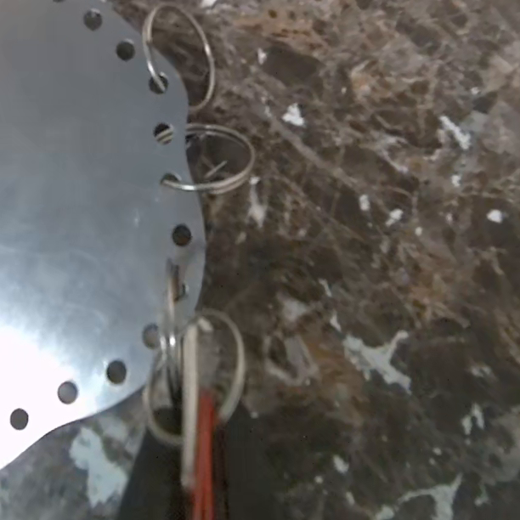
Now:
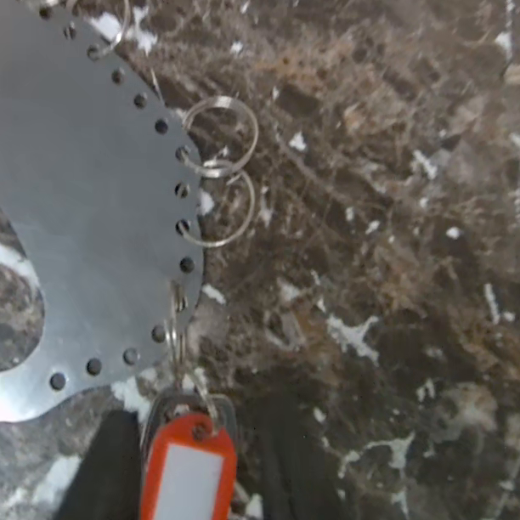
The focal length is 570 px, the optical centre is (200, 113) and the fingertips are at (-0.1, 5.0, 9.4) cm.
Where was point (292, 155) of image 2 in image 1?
[288, 133]
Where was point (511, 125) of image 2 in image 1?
out of view
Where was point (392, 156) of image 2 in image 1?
[413, 125]
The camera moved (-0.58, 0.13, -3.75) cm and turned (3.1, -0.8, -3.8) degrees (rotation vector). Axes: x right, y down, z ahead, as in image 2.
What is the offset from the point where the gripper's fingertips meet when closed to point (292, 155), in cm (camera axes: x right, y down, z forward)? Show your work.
Same point in image 1: (288, 133)
Lens distortion: small, but non-square pixels can throw off triangulation
Depth by eye ≈ 17.0 cm
Right of the camera = (x - centre x) * depth / focal length = (292 - 200) * 17.0 / 570 = 2.7 cm
Down from the camera = (y - centre y) * depth / focal length = (155 - 113) * 17.0 / 570 = 1.3 cm
Offset = (right, down, depth) - fingertips = (2.7, 1.3, 17.0) - (-0.1, 5.0, 9.4) = (2.8, -3.7, 7.6) cm
Between the fingers? no
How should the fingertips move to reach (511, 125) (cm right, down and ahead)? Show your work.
Same point in image 1: out of view, so can't triangulate
Depth by eye ≈ 17.9 cm
Right of the camera = (x - centre x) * depth / focal length = (511 - 200) * 17.9 / 570 = 9.8 cm
Down from the camera = (y - centre y) * depth / focal length = (125 - 113) * 17.9 / 570 = 0.4 cm
Offset = (right, down, depth) - fingertips = (9.8, 0.4, 17.9) - (-0.1, 5.0, 9.4) = (9.9, -4.6, 8.5) cm
Between the fingers? no
